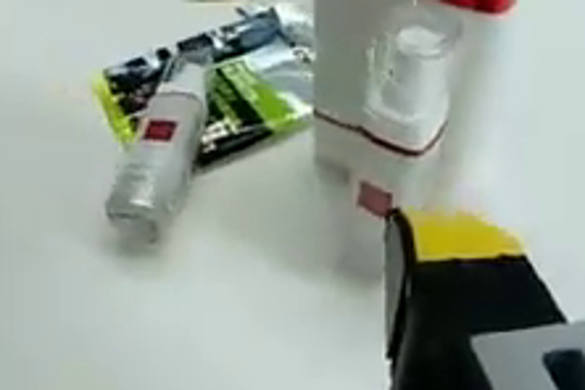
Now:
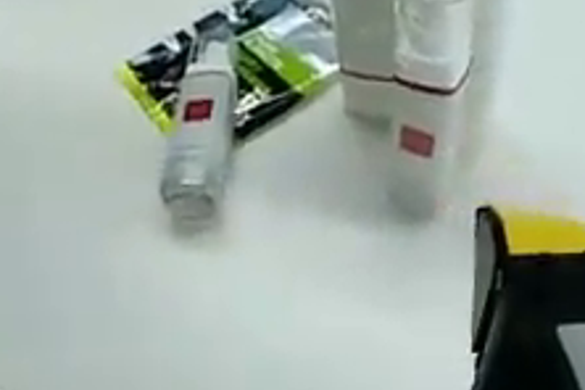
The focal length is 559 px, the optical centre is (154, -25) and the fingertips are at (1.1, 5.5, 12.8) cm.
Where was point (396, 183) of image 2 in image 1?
[352, 240]
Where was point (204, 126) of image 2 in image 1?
[162, 147]
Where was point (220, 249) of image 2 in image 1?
[161, 276]
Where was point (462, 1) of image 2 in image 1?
[441, 58]
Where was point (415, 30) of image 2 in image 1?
[388, 82]
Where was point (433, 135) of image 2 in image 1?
[391, 196]
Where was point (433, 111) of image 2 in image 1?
[394, 171]
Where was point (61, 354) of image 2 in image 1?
out of view
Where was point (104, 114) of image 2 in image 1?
[71, 121]
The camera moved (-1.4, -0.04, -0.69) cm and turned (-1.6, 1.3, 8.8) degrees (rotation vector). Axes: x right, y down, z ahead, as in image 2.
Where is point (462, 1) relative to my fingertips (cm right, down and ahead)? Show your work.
Same point in image 1: (441, 58)
Lens distortion: too large to triangulate
Depth by eye ≈ 17.1 cm
Right of the camera ≈ 10.6 cm
Down from the camera ≈ 0.9 cm
Offset = (right, down, depth) - fingertips = (10.6, 0.9, 17.1) - (1.1, 5.5, 12.8) = (9.5, -4.6, 4.3) cm
Between the fingers? no
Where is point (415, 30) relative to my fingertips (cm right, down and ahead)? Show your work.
Same point in image 1: (388, 82)
Lens distortion: too large to triangulate
Depth by eye ≈ 18.7 cm
Right of the camera ≈ 9.5 cm
Down from the camera ≈ 2.0 cm
Offset = (right, down, depth) - fingertips = (9.5, 2.0, 18.7) - (1.1, 5.5, 12.8) = (8.4, -3.5, 5.9) cm
Between the fingers? no
